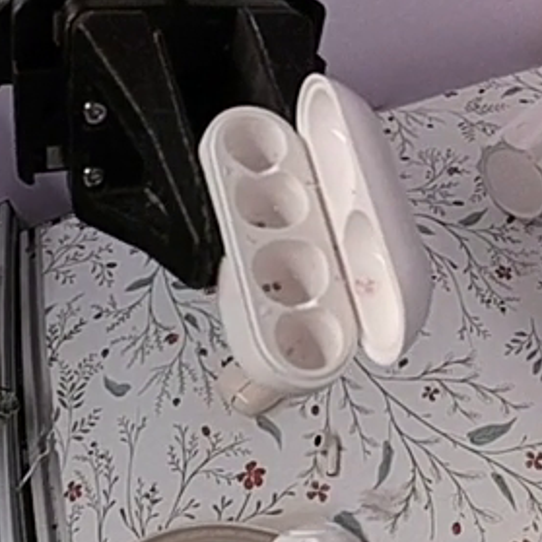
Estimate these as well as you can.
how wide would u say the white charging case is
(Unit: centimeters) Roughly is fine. 4 cm
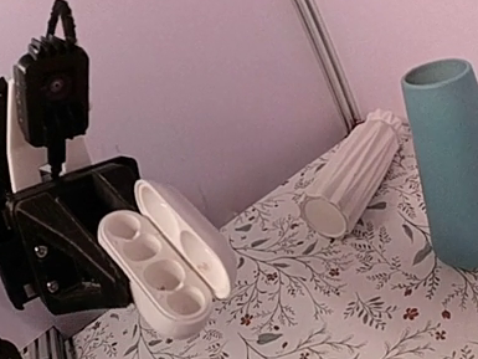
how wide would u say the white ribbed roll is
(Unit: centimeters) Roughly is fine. 8 cm
